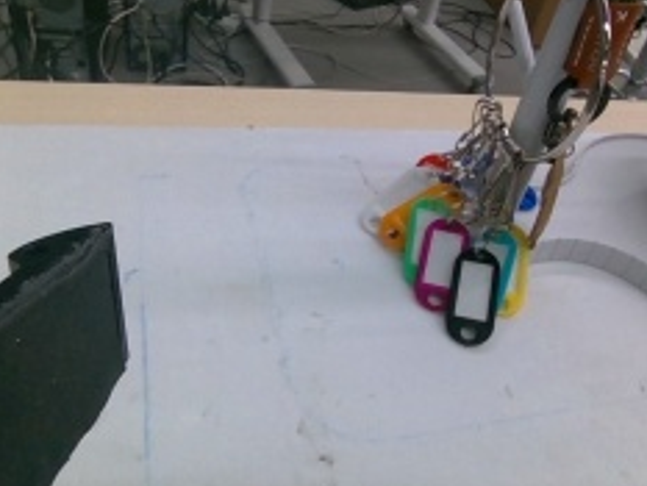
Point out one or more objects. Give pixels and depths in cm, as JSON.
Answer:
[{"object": "white peg stand", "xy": [551, 37], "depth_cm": 24.4}]

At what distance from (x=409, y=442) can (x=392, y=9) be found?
2199 millimetres

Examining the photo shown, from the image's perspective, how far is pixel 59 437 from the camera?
0.245 feet

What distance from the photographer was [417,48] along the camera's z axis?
200.8cm

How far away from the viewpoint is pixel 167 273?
0.888 ft

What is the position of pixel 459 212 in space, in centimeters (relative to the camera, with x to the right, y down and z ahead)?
(6.7, -1.5, 29.3)

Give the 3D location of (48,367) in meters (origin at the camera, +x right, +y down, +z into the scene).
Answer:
(-0.032, 0.015, 0.072)

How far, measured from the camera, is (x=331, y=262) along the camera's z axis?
0.290 metres

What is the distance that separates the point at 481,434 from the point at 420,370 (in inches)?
1.37

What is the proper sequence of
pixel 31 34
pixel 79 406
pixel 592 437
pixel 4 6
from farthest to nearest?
pixel 4 6
pixel 31 34
pixel 592 437
pixel 79 406

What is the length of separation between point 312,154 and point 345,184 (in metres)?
0.031

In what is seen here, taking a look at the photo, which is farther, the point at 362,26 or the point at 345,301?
the point at 362,26

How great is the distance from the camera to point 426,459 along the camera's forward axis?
223 mm

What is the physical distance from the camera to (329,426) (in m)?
0.228

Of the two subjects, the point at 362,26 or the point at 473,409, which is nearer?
the point at 473,409

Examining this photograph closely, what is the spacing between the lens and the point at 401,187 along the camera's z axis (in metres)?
0.332

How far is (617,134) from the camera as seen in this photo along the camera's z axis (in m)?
0.400

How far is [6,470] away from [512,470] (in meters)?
0.201
